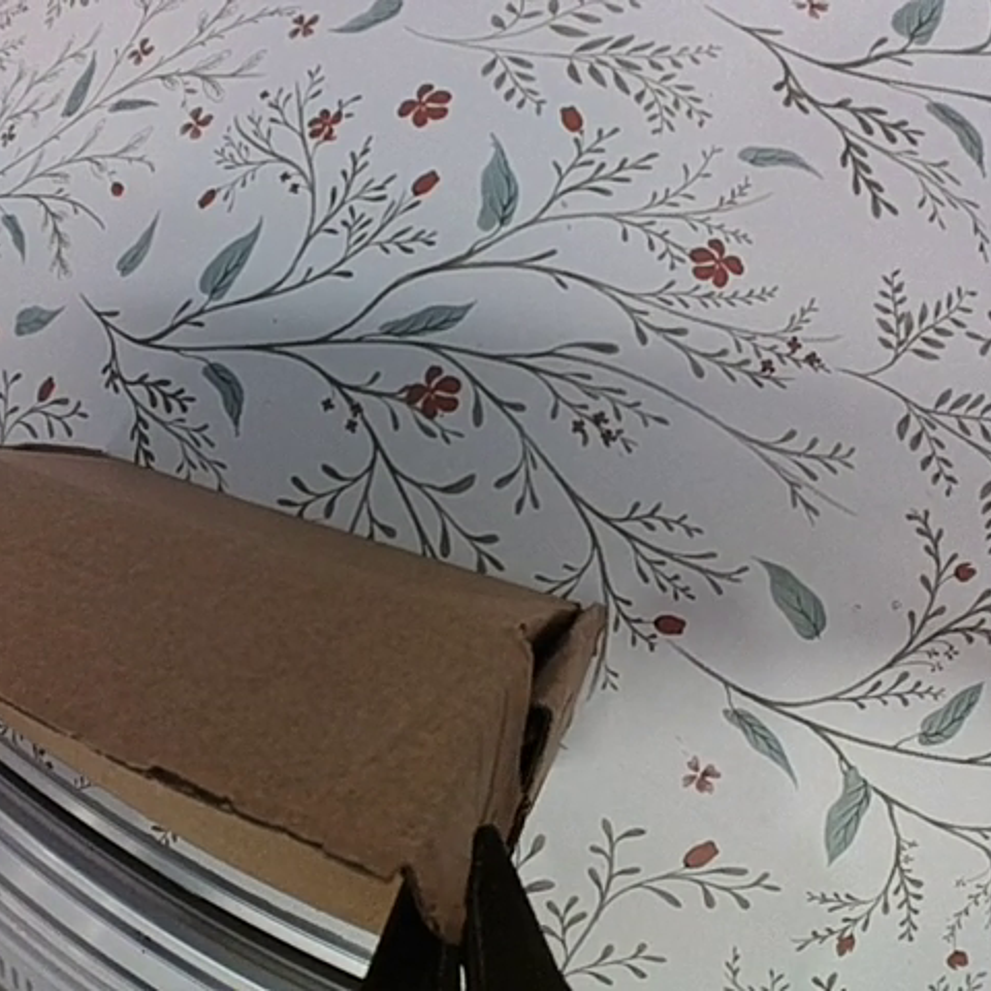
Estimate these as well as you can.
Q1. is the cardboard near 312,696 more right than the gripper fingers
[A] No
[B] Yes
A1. A

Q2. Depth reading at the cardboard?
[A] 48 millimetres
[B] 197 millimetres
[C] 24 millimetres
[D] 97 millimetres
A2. D

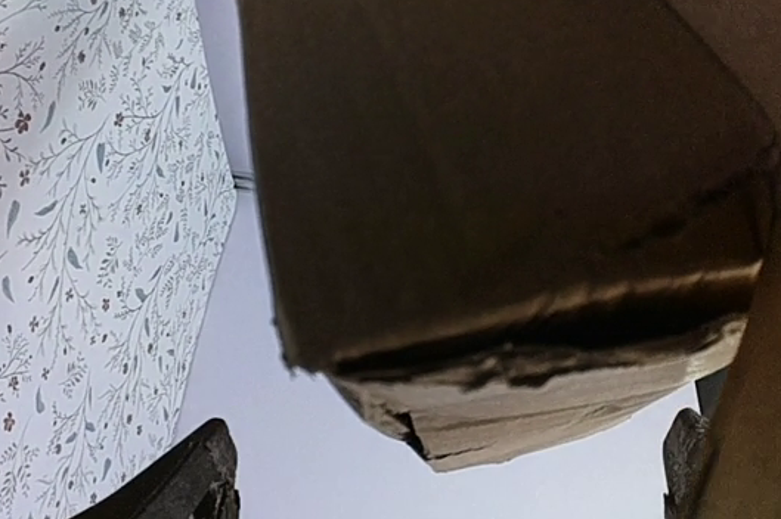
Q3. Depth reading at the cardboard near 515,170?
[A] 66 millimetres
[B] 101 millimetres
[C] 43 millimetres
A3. C

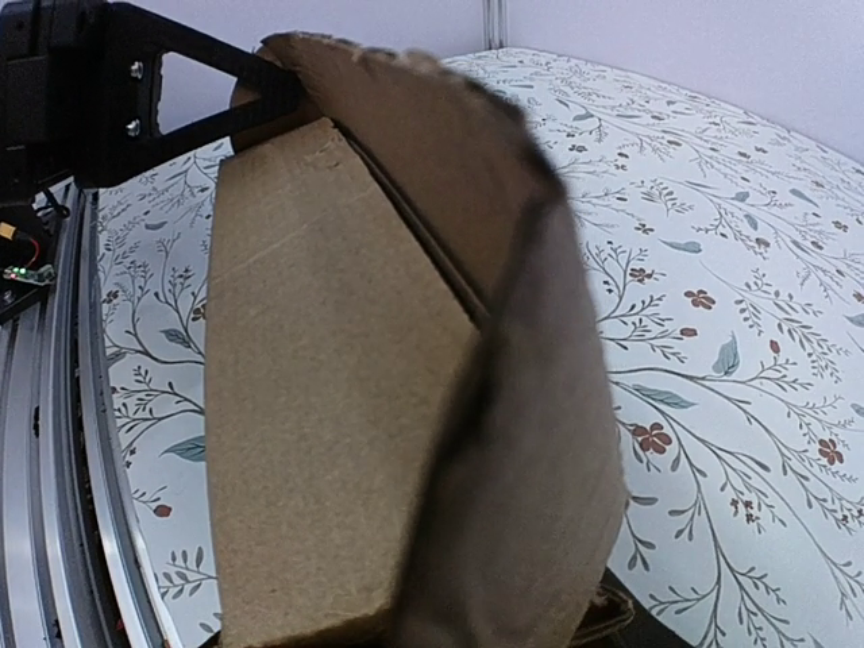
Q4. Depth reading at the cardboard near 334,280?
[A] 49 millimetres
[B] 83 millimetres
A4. B

